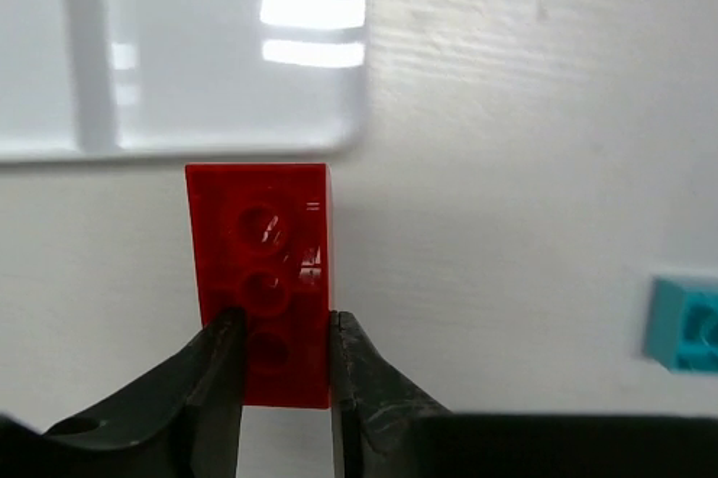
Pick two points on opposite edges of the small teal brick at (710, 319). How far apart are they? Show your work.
True size ≈ 3.4 cm
Opposite edges: (705, 371), (715, 280)
Apparent size = √((715 - 705)² + (371 - 280)²) = 92 px
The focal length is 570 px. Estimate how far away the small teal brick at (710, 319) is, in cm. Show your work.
Depth = focal length × true size / apparent size = 570 × 3.4 / 92 = 21.1 cm
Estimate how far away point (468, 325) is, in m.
0.23
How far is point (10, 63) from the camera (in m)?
0.23
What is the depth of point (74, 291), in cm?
24.9
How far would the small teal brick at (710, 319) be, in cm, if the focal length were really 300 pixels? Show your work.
Depth = focal length × true size / apparent size = 300 × 3.4 / 92 = 11.1 cm
